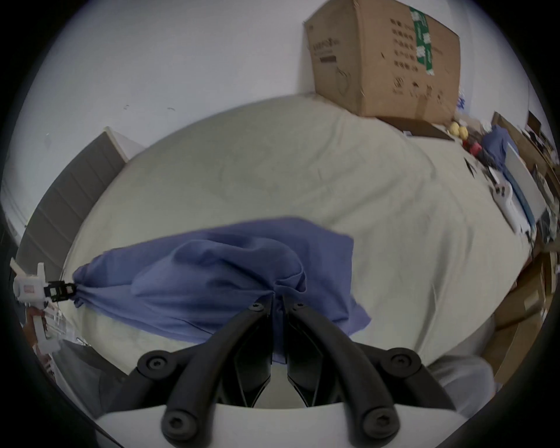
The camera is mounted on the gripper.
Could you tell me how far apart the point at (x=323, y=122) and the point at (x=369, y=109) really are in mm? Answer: 189 mm
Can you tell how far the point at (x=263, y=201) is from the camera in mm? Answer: 248 mm
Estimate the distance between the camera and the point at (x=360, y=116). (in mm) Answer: 431 mm
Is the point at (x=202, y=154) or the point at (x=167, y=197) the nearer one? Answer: The point at (x=167, y=197)
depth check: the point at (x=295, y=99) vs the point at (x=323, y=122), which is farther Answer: The point at (x=295, y=99)
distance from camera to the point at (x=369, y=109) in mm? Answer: 413 mm
